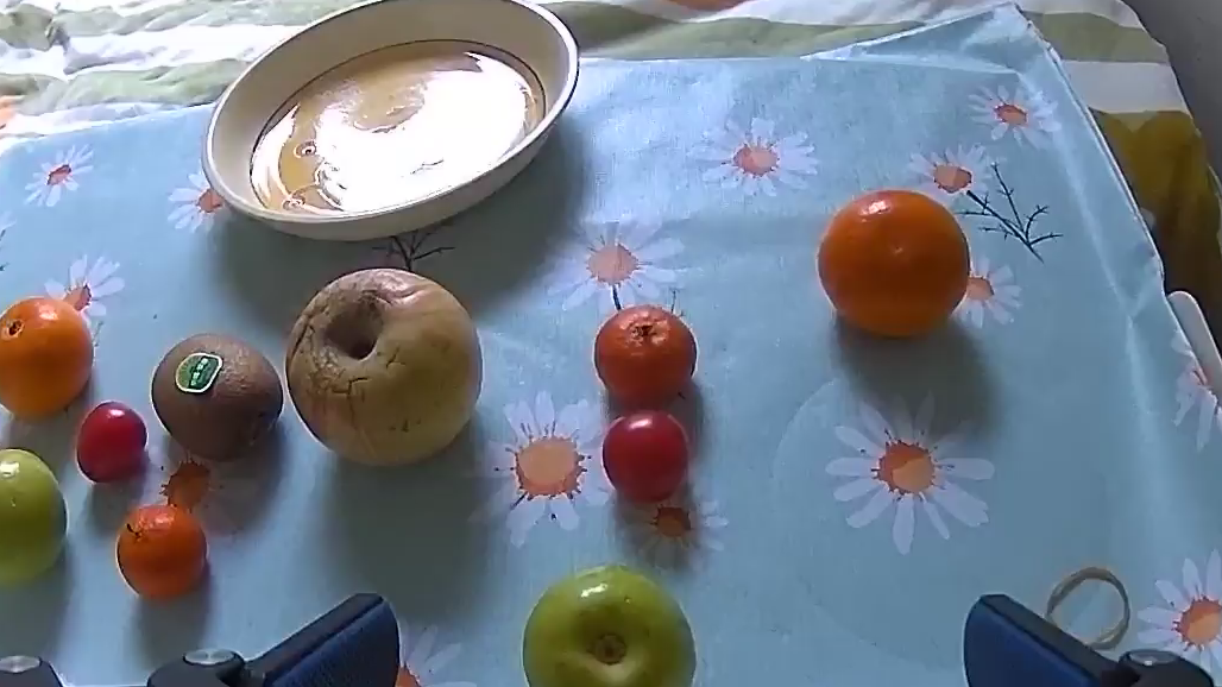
For a narrow frame that holds only half the photo, right or left, which half should go in so the big orange at [896, 260] is excluded? left
Poking the big orange at [896, 260] so it moves away from the image's vertical centre line: left or right side? left
